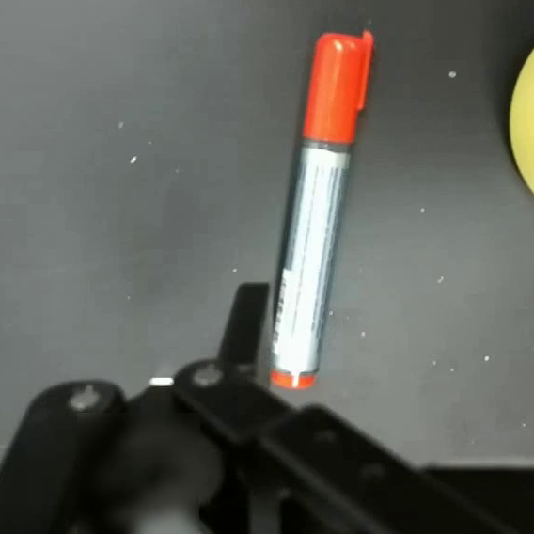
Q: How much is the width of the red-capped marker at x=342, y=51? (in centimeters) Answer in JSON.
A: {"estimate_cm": 1.8}
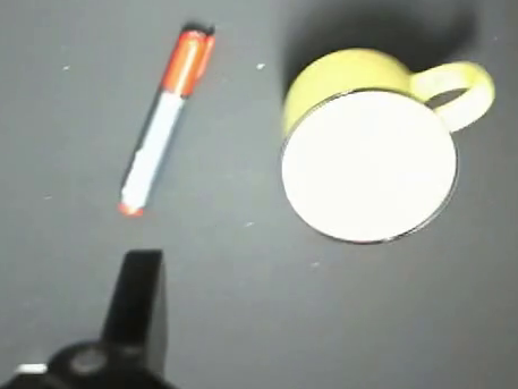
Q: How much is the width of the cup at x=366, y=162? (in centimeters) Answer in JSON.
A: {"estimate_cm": 9.5}
